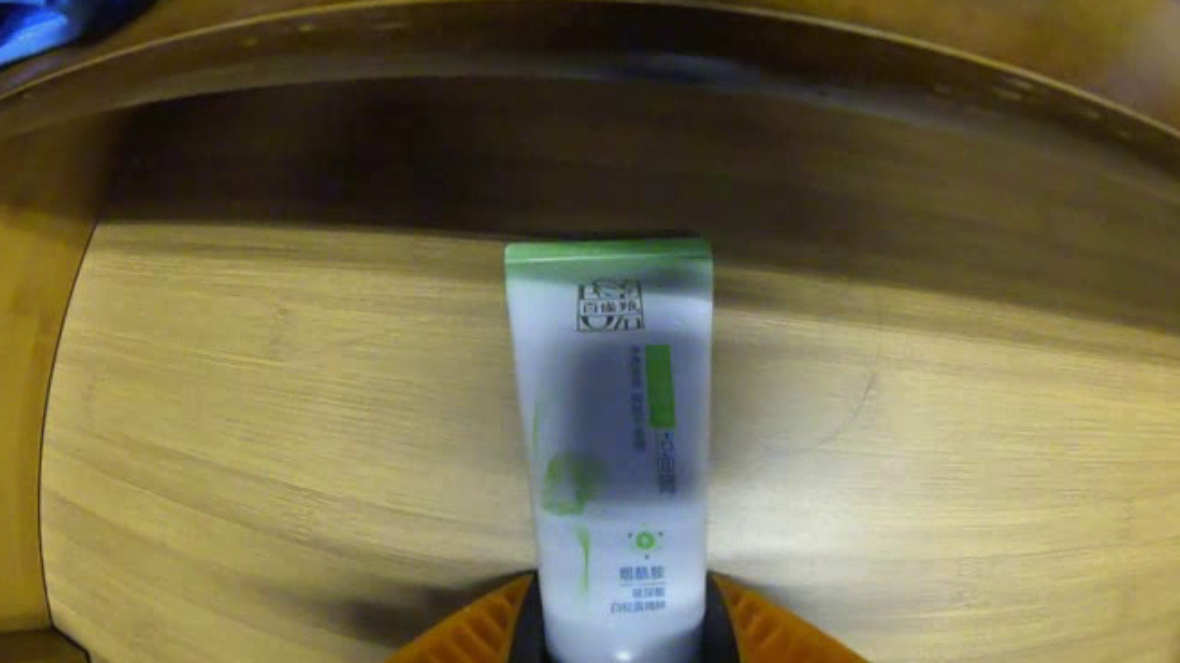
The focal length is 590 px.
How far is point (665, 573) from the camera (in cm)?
12.0
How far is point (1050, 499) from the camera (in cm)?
14.3
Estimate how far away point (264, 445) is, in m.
0.147
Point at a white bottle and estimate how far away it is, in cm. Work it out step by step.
Pixel: (604, 297)
Opposite edges: (532, 498), (703, 498)
Apparent size = 703 - 532 = 171 px
Physical size: about 3.7 cm
Depth = focal length * physical size / apparent size = 590 * 3.7 / 171 = 12.8 cm
